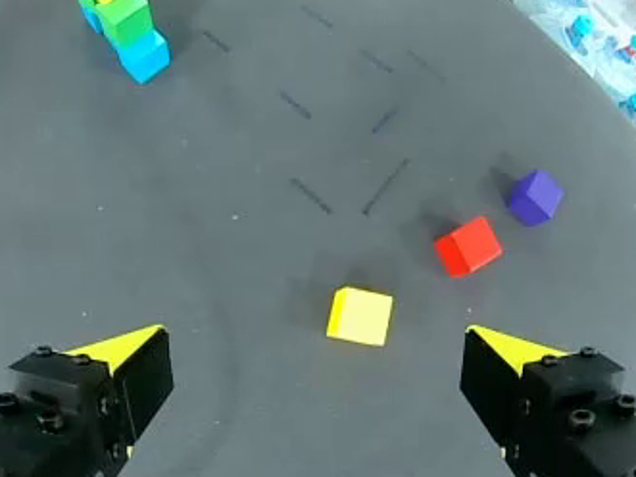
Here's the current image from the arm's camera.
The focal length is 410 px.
I'd like to know the width of the red cube at x=469, y=247.
1) 7 centimetres
2) 2 centimetres
3) 1 centimetre
4) 4 centimetres
=> 4) 4 centimetres
